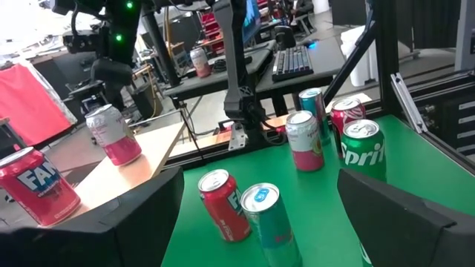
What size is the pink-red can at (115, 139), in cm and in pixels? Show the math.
Real size ≈ 12.4 cm
Endpoints: (98, 109), (129, 162)
Size in the image = √((129 - 98)² + (162 - 109)²) = 61 px
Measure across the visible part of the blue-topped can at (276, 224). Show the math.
Real size ≈ 4.5 cm
Endpoints: (256, 232), (288, 221)
Size in the image = √((288 - 256)² + (232 - 221)²) = 34 px
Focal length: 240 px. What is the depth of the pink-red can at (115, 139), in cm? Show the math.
Distance from the camera = focal length × real size / size in the image = 240 × 12.4 / 61 = 48.8 cm
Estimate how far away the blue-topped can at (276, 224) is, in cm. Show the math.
Distance from the camera = focal length × real size / size in the image = 240 × 4.5 / 34 = 31.8 cm
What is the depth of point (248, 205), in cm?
30.6
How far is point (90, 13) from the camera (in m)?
0.39
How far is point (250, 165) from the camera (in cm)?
63.5
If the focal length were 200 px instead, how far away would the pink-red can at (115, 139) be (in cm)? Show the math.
Distance from the camera = focal length × real size / size in the image = 200 × 12.4 / 61 = 40.7 cm
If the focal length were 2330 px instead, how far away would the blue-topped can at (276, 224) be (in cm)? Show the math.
Distance from the camera = focal length × real size / size in the image = 2330 × 4.5 / 34 = 308.4 cm
